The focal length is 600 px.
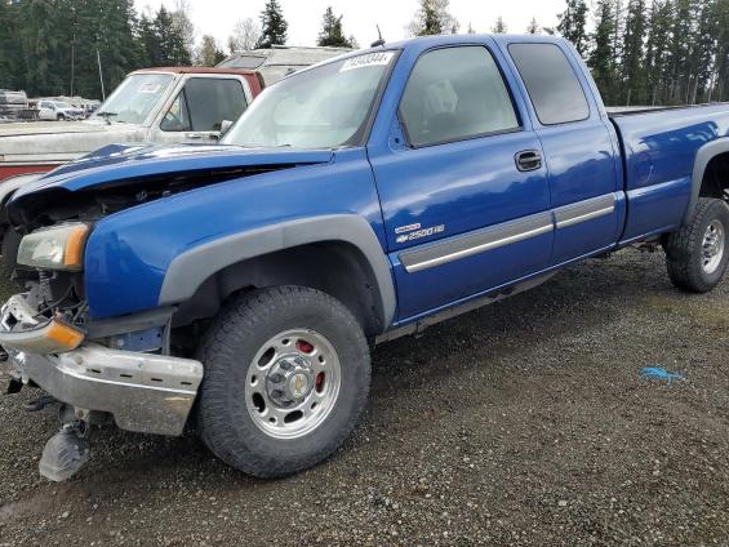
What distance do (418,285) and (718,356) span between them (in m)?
2.20

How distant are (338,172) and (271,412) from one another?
44.6 inches

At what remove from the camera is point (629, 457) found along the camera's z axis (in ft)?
8.91

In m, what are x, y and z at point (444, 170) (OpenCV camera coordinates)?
(0.41, -0.53, 3.08)

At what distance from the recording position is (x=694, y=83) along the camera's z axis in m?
73.8

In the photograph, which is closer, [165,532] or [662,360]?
[165,532]

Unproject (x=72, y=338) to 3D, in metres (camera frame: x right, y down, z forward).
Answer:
(-1.09, 0.24, 2.26)

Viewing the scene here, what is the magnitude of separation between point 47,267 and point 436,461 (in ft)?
6.07

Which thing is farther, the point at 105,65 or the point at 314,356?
the point at 105,65

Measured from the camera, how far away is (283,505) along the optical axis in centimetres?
251

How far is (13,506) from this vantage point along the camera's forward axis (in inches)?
102

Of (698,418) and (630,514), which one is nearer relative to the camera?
(630,514)

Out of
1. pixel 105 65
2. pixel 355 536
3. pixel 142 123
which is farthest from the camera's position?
pixel 105 65

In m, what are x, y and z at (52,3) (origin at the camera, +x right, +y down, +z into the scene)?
(-38.45, -33.29, 75.31)

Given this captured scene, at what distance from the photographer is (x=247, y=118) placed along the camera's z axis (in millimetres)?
3991

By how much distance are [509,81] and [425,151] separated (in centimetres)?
98

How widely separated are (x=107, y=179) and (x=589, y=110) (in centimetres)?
310

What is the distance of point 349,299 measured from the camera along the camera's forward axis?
306 centimetres

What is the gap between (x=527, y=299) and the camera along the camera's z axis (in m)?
5.17

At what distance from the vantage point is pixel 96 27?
7539cm

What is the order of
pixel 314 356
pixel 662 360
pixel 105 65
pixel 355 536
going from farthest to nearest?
1. pixel 105 65
2. pixel 662 360
3. pixel 314 356
4. pixel 355 536

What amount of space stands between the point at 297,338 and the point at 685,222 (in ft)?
11.9

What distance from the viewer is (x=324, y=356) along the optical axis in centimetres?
279
